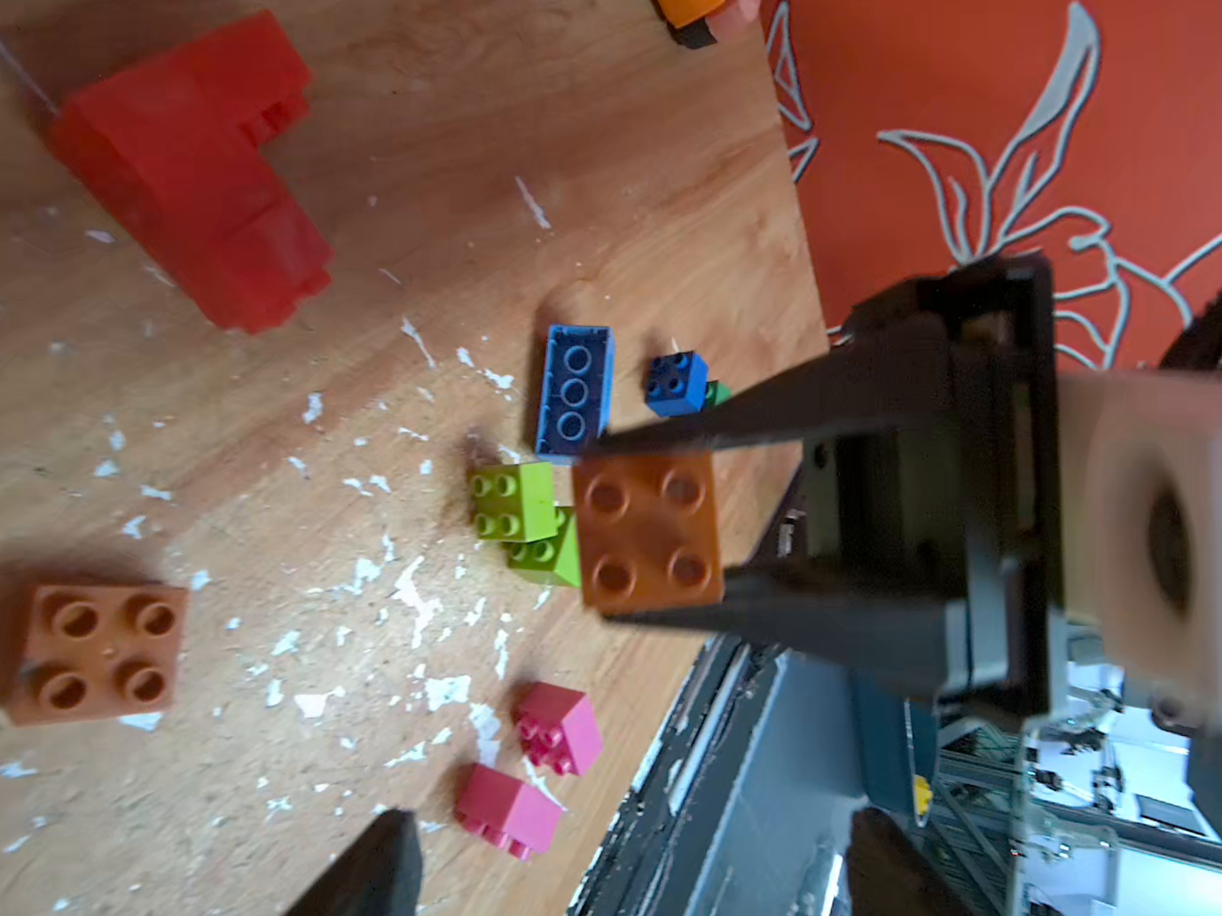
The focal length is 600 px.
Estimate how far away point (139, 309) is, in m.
0.18
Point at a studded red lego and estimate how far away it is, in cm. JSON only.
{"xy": [558, 719], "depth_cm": 27.6}
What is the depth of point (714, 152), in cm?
45.9
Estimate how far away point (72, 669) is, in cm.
14.8
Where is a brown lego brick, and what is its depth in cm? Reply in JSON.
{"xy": [102, 641], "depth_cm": 15.4}
